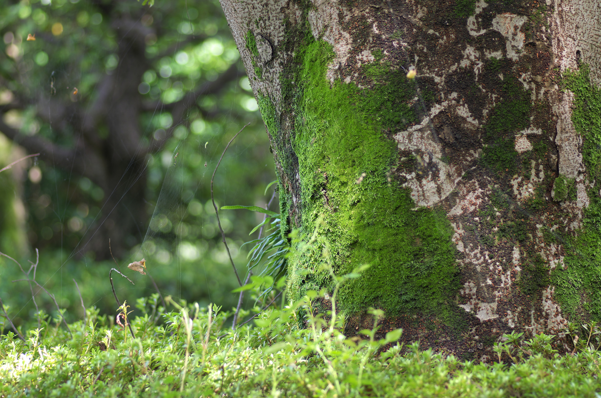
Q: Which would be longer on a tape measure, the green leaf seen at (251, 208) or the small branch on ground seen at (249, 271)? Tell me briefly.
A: The small branch on ground is the bigger object.
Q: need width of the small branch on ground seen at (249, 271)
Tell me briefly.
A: About 0.3 inches, judging by the image.
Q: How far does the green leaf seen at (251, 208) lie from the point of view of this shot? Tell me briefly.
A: Close to 31.4 inches.
